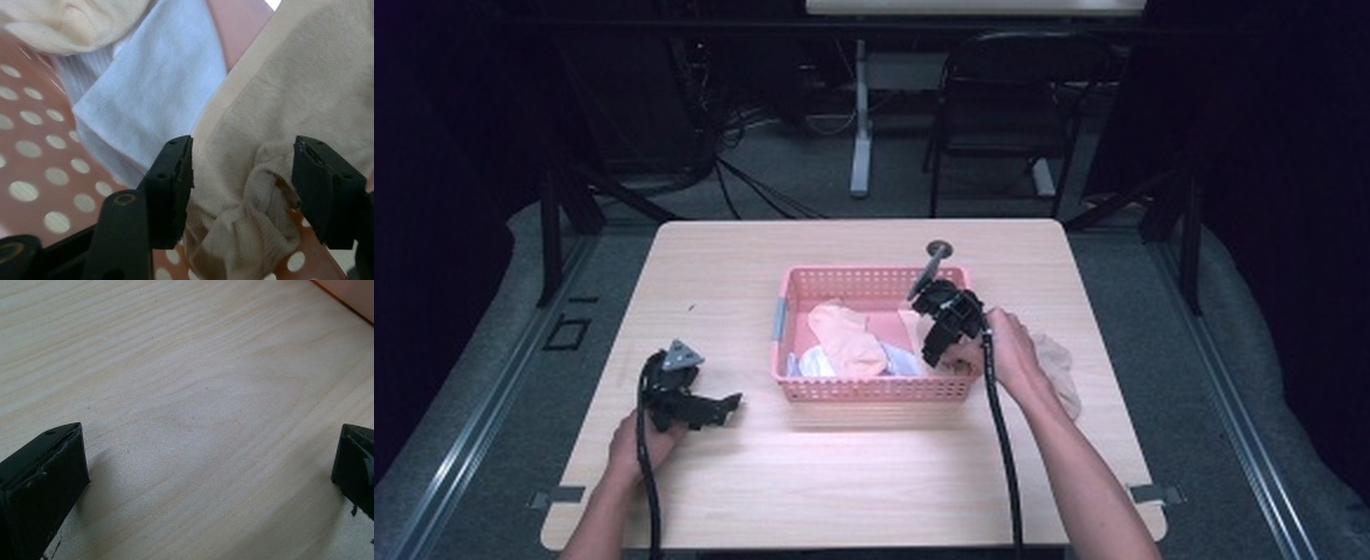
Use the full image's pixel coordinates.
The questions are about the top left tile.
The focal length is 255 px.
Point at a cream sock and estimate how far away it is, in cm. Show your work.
Pixel: (67, 20)
Endpoints: (5, 27), (131, 27)
Size in the image = 131 − 5 = 126 px
Real size ≈ 5.9 cm
Distance from the camera = focal length × real size / size in the image = 255 × 5.9 / 126 = 11.9 cm
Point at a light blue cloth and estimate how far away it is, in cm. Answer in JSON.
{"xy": [150, 87], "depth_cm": 12.2}
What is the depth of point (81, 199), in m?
0.10
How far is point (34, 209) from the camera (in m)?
0.08
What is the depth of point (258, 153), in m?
0.13
